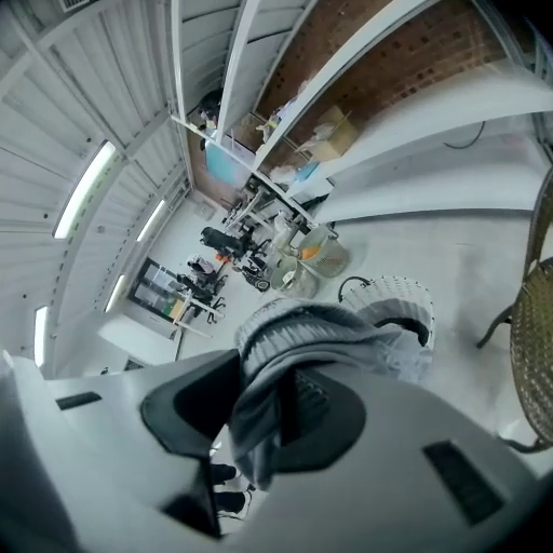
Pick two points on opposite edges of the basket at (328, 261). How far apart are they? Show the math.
Physical size ≈ 28.1 cm
Opposite edges: (309, 267), (336, 240)
Size in pixels = sqrt((336 - 309)^2 + (267 - 240)^2) = 38 px
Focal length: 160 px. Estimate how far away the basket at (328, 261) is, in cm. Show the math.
Distance = focal length * physical size / size in pixels = 160 * 28.1 / 38 = 118.3 cm
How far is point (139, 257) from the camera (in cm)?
473.6
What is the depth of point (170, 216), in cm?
492.3
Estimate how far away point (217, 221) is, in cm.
547.0
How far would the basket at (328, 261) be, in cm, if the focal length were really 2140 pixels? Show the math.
Distance = focal length * physical size / size in pixels = 2140 * 28.1 / 38 = 1582.5 cm
